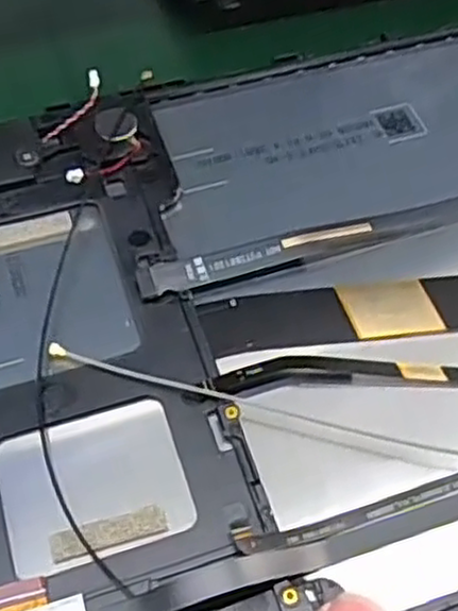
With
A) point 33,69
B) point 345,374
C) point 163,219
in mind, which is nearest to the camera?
point 345,374

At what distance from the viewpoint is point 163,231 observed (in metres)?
0.171

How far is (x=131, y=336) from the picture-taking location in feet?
0.508

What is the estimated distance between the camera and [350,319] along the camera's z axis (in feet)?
0.515

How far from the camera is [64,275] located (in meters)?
0.165

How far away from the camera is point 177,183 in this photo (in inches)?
7.06

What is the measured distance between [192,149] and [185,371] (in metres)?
0.062

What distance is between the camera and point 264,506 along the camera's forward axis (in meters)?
0.134

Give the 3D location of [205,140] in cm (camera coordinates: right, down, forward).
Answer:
(-0.6, -3.9, 18.8)

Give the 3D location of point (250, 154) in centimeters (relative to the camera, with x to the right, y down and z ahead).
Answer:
(0.5, -3.6, 18.5)

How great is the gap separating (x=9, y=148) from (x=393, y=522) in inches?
4.68

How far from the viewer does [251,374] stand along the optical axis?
0.147 metres

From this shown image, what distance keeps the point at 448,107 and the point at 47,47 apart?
56.57 inches

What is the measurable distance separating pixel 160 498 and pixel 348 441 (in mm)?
36

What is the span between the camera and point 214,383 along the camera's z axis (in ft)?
0.480

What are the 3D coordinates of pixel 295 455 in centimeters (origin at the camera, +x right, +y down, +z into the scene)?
(1.2, 2.8, 14.0)

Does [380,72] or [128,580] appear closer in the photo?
[128,580]

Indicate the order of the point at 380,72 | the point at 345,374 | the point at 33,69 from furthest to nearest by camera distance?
the point at 33,69
the point at 380,72
the point at 345,374

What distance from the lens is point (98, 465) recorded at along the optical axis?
13.9 cm

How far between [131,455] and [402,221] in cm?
7.8

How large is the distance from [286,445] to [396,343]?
0.031m

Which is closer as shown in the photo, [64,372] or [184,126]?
[64,372]

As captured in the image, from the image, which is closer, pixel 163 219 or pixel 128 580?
pixel 128 580
